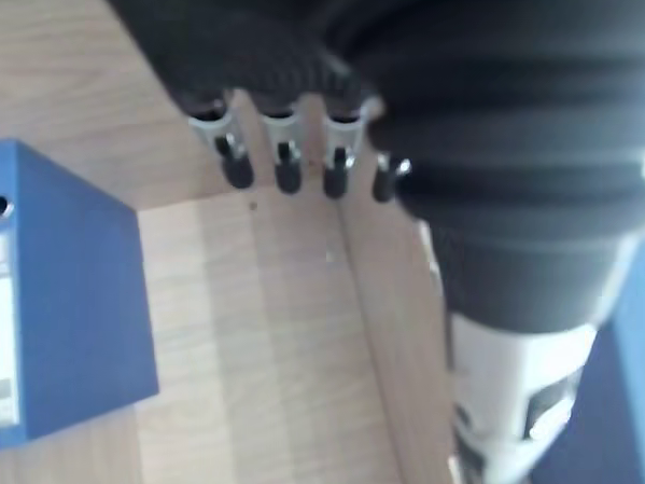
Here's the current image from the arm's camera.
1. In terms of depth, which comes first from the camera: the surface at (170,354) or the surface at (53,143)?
the surface at (53,143)
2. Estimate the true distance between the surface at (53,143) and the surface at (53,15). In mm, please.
148 millimetres
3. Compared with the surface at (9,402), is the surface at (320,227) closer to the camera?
no
